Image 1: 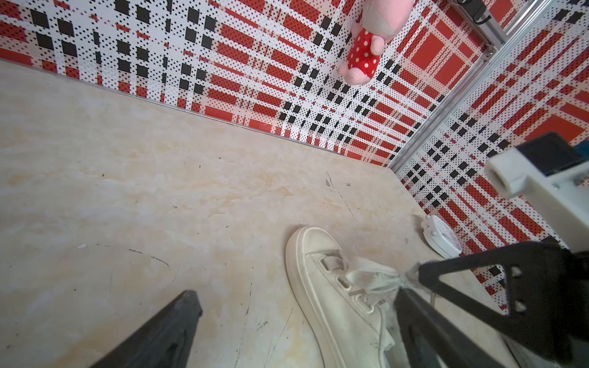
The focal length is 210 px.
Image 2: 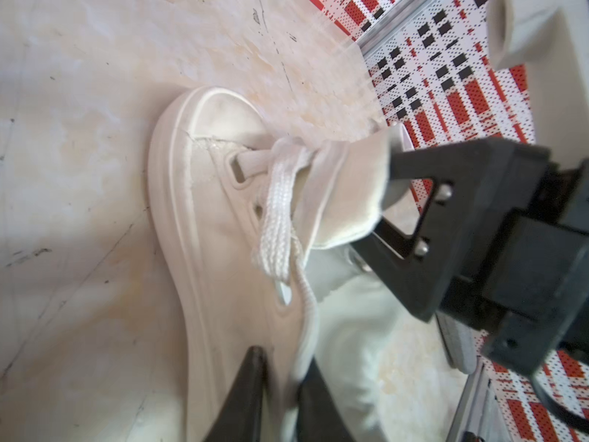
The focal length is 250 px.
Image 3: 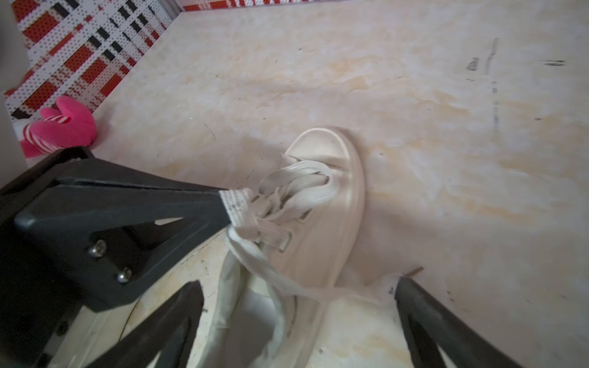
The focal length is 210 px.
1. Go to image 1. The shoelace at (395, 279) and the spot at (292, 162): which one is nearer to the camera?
the shoelace at (395, 279)
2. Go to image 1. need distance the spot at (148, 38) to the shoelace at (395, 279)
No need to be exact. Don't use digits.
fifty-seven centimetres
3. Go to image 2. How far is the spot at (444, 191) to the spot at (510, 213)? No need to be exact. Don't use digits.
two centimetres
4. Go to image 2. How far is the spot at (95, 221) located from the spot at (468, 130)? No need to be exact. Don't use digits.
sixty-five centimetres
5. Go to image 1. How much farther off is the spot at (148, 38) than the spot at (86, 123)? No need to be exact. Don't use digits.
eight centimetres
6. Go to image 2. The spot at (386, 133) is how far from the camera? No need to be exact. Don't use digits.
twelve centimetres
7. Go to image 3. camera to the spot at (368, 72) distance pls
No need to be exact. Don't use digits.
thirty-one centimetres
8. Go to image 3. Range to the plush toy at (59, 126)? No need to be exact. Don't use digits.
thirty-eight centimetres
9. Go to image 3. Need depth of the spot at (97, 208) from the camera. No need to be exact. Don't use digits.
nine centimetres
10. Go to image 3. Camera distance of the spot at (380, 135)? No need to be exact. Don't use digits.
twenty-six centimetres
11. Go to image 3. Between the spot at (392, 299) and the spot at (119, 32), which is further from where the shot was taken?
the spot at (119, 32)
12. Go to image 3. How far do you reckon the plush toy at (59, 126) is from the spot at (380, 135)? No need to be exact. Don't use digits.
fifty-six centimetres
